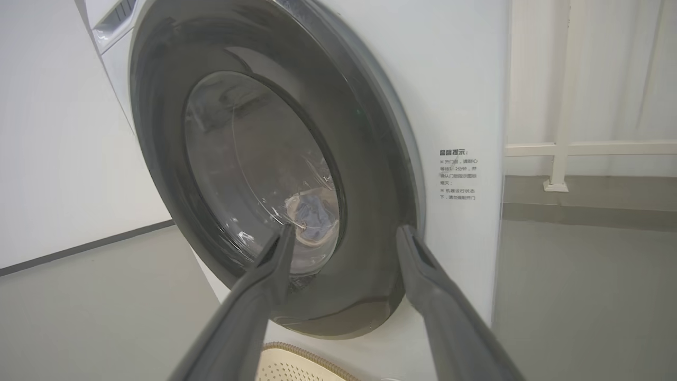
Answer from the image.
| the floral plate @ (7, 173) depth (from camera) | Can't see any floral plate. |
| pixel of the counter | Not visible. |
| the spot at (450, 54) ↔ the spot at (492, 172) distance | 3.9 in. |
